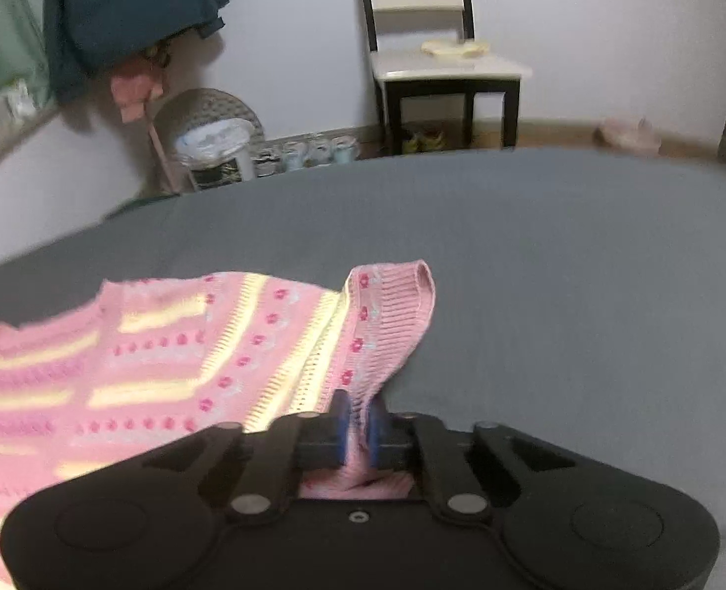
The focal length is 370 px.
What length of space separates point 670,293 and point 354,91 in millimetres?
1368

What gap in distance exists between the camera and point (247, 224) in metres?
0.29

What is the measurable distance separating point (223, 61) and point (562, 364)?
58.54 inches

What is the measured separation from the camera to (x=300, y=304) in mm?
194

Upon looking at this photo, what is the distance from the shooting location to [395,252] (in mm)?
250

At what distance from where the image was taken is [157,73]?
3.108 feet

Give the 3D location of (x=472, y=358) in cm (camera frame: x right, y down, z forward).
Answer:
(5.9, 3.4, 19.1)

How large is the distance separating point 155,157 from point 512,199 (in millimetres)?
1603

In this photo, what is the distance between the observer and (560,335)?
195 millimetres

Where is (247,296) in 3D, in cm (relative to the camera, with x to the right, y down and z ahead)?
(-6.7, 0.1, 20.7)

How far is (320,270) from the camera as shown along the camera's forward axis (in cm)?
24.5

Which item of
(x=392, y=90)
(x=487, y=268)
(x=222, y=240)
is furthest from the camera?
(x=392, y=90)

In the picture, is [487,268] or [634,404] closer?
[634,404]

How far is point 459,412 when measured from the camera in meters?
0.17

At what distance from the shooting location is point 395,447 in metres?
0.08

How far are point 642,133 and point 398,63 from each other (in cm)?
128.3

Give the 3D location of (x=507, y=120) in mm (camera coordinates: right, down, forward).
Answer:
(414, -506, 919)

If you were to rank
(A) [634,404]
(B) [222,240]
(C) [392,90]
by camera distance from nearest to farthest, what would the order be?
(A) [634,404]
(B) [222,240]
(C) [392,90]

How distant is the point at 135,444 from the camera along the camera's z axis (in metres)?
0.15

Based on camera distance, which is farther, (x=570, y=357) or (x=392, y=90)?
(x=392, y=90)

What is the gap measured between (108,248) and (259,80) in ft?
3.98

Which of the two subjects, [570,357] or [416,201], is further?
[416,201]

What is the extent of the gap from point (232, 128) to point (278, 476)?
127.1 cm
